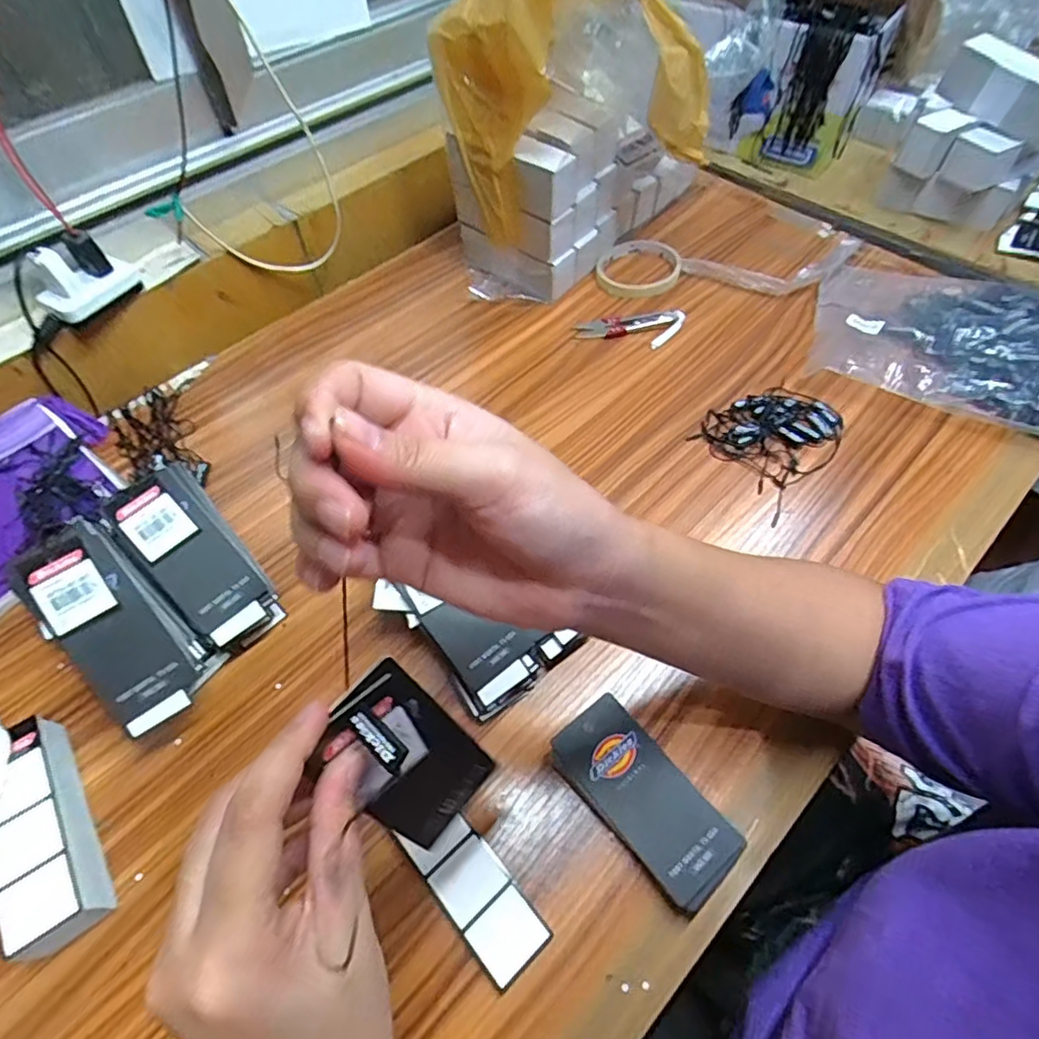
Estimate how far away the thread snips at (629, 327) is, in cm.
56.8
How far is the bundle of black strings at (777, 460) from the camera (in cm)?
49.7
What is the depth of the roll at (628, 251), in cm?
61.1
